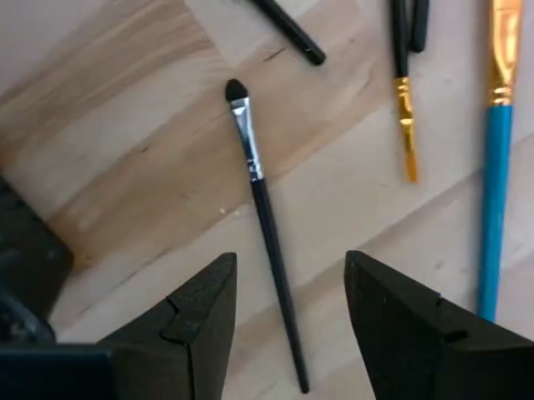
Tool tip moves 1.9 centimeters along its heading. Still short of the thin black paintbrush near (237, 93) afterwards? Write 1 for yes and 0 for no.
1
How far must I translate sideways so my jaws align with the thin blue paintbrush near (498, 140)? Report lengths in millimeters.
right 79
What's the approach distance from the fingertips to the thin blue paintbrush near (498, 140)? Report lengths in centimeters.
3.7
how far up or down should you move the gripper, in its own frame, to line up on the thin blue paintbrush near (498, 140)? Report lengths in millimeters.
up 32
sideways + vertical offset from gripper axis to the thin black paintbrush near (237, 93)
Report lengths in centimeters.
left 1.8, up 4.8
